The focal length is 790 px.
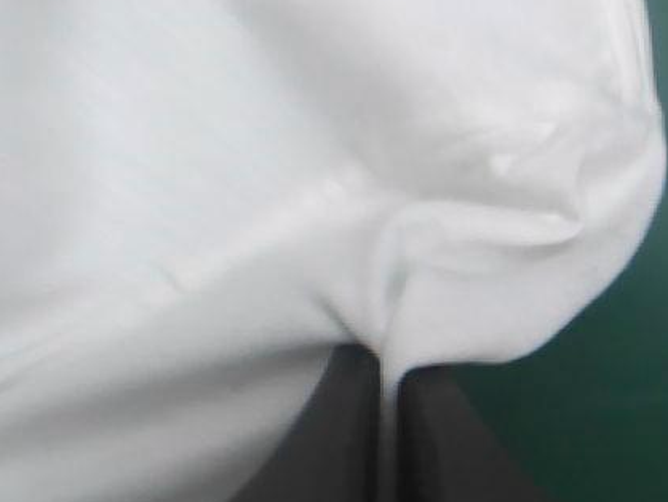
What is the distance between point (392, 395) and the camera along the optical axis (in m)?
0.105

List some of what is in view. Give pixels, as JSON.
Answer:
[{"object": "T-shirt", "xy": [222, 119]}]

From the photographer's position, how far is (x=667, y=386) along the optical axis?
16.3 cm

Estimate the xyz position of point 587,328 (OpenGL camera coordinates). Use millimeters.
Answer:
(52, -16, -162)

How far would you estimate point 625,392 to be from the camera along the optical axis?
0.164 meters

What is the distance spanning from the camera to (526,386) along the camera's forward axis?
0.166m

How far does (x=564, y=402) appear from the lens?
166mm

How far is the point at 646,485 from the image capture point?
0.169 m

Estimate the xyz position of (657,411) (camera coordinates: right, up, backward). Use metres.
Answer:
(0.067, -0.033, -0.165)

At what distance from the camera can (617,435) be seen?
167 mm

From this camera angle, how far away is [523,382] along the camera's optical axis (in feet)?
0.544
